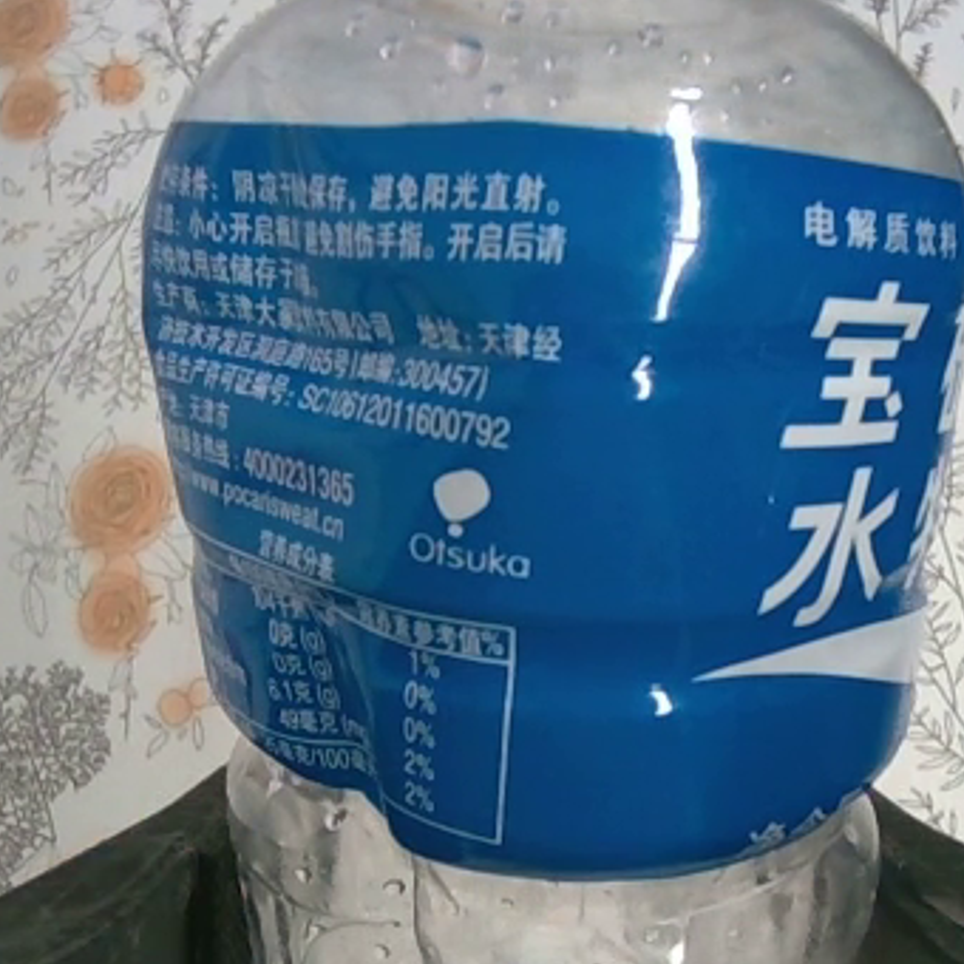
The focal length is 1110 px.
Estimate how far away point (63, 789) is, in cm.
37.5
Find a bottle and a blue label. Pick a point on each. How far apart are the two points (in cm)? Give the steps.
Bottle: at (562, 242), depth ≈ 6.0 cm
Blue label: at (557, 423), depth ≈ 6.3 cm
Gap across the image ≈ 0.9 cm
Depth gap = 6.3 − 6.0 = 0.3 cm
Distance = √(gap across the image² + depth gap²) = √(0.9² + 0.3²) = 0.9 cm
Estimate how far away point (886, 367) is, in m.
0.068
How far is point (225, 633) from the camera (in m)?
0.085
